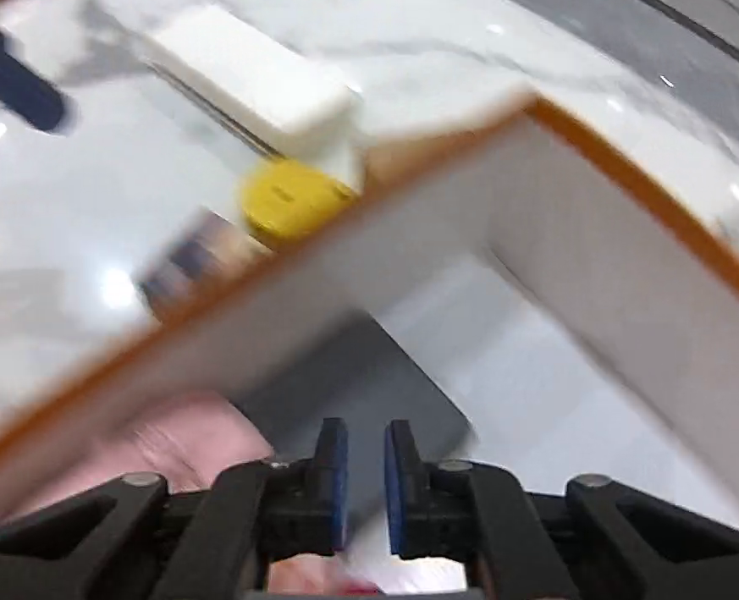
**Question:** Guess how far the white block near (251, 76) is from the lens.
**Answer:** Close to 364 mm.

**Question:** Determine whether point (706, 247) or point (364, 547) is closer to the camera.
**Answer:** Closer: point (706, 247)

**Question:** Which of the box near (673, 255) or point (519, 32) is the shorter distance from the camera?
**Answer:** The box near (673, 255) is nearer.

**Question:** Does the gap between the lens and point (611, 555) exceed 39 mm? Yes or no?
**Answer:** yes

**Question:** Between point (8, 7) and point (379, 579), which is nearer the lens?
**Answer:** Pretty sure it's point (379, 579).

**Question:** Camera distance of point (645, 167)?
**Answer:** Around 379 mm.

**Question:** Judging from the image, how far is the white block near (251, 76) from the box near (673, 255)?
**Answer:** It's about 262 mm.

